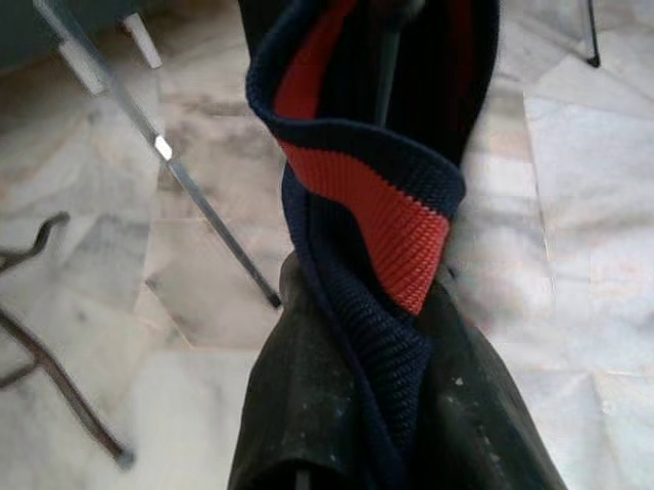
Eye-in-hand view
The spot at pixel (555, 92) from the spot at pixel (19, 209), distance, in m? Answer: ~1.380 meters
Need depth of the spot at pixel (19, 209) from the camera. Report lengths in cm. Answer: ~100.5 centimeters
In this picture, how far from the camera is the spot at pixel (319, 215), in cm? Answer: ~6.5 centimeters
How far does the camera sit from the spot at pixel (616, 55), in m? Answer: ~1.122 meters
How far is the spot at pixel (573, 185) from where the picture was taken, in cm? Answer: ~92.7 centimeters
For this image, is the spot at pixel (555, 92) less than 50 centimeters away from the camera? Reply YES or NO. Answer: NO
